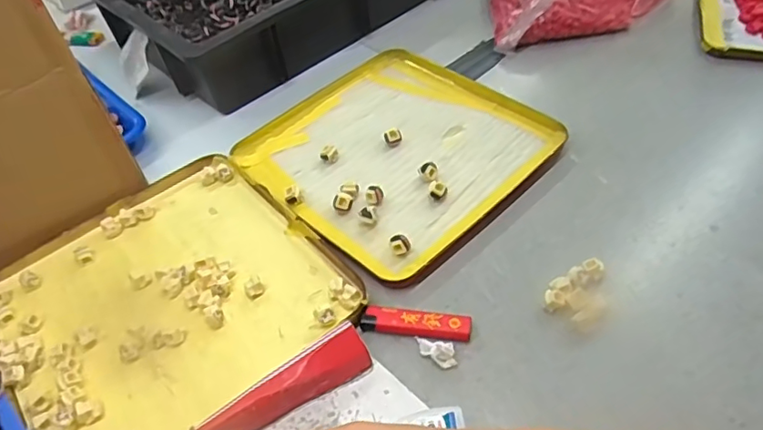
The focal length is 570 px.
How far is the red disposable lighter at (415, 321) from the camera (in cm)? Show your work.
Endpoints: (361, 317), (471, 329)
Actual span ≈ 8.1 cm
Span in pixels = sqrt((471 - 361)^2 + (329 - 317)^2) = 111 px
Depth = focal length * actual span / span in pixels = 570 * 8.1 / 111 = 41.6 cm
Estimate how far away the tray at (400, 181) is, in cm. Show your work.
Endpoints: (483, 85), (327, 241)
Actual span ≈ 21.2 cm
Span in pixels = sqrt((483 - 327)^2 + (241 - 85)^2) = 221 px
Depth = focal length * actual span / span in pixels = 570 * 21.2 / 221 = 54.7 cm
